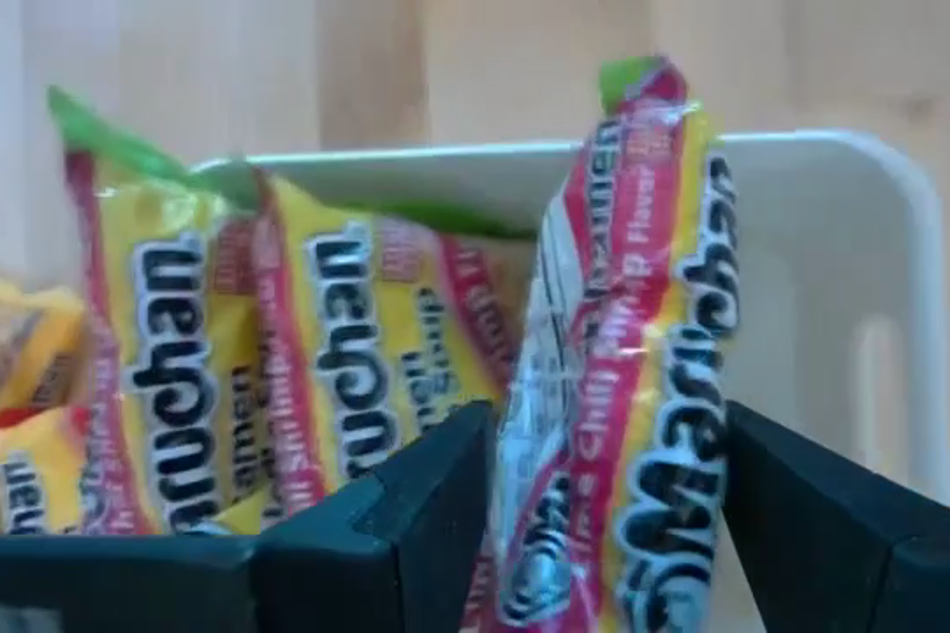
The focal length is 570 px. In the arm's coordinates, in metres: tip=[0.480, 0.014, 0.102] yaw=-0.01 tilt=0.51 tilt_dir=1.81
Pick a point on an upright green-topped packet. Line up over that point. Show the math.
Upright green-topped packet: pixel (621, 352)
Spot straight below the gripper: (599, 421)
Offset right in the picture ≈ 0.005 m
Offset up in the picture ≈ 0.012 m
Picture right, in the arm's axes = (cos(yaw), sin(yaw)) = (cos(-0.01), sin(-0.01)) = (1.000, -0.010)
Picture up, in the arm's axes = (-sin(yaw), cos(yaw)) = (0.010, 1.000)
Move = offset right × picture right + offset up × picture up = 0.005 × (1.000, -0.010) + 0.012 × (0.010, 1.000) = (0.005, 0.012) m
Target = tip + move = (0.480, 0.014) + (0.005, 0.012) = (0.485, 0.026) m
Length of the move = √(0.005² + 0.012²) = 0.013 m
Already lined up (within 0.02 m)? 0.013 < 0.02, so yes
